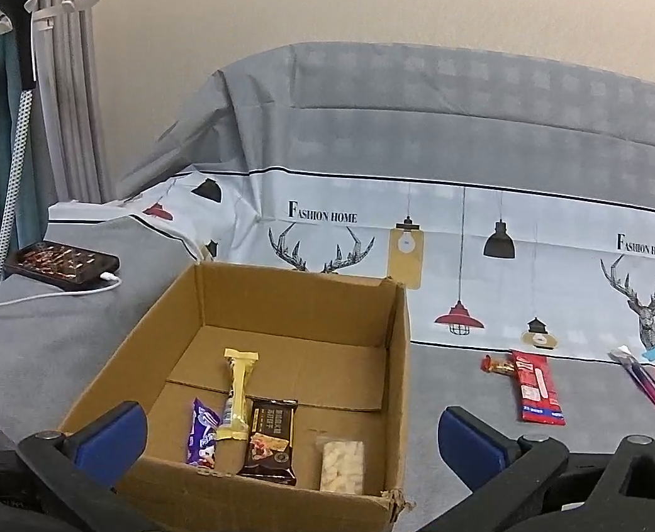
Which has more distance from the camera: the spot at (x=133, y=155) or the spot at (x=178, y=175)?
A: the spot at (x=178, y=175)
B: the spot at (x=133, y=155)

B

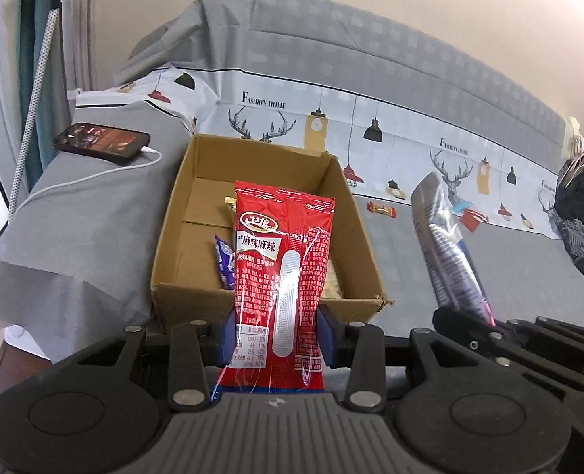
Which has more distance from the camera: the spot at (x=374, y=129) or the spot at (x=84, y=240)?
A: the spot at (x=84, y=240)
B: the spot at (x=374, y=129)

B

